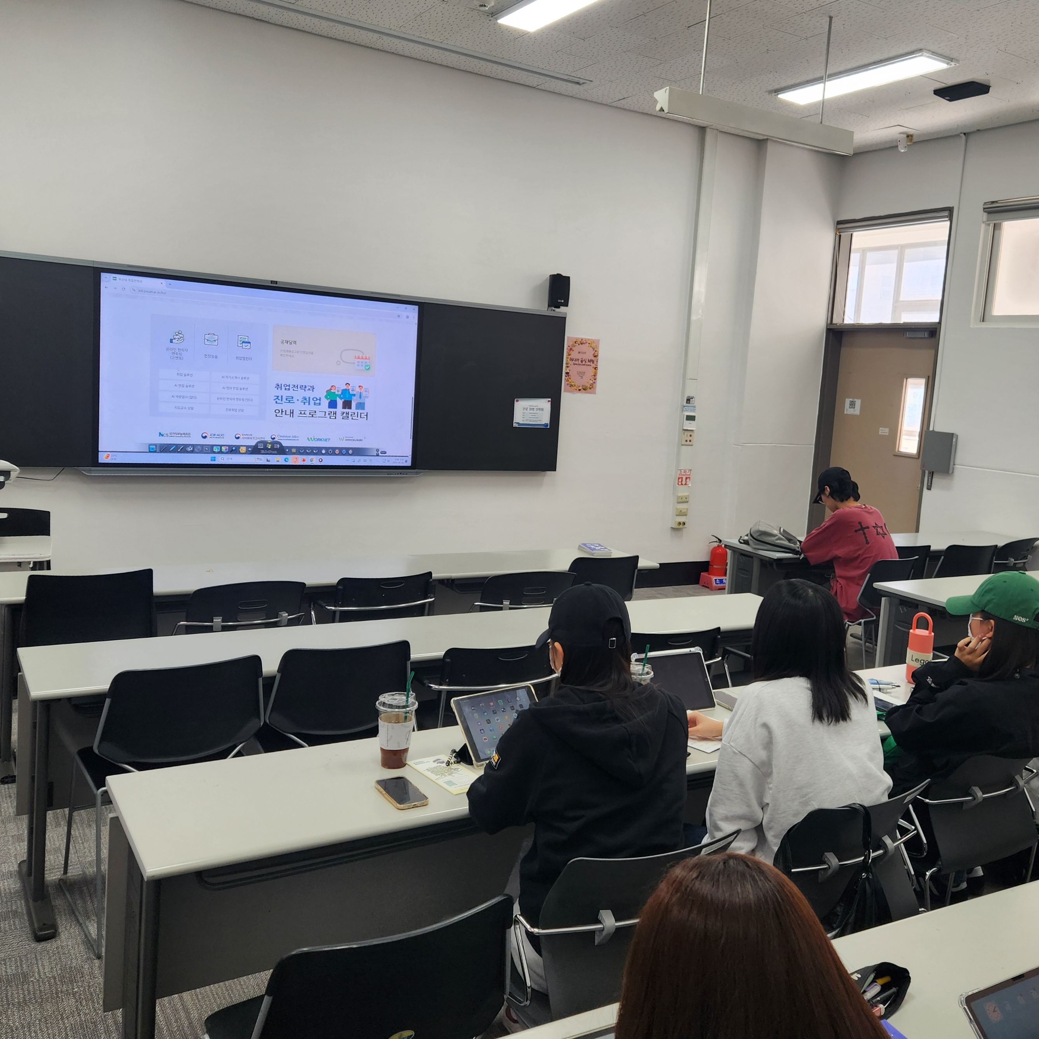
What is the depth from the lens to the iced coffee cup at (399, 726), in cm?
213.8
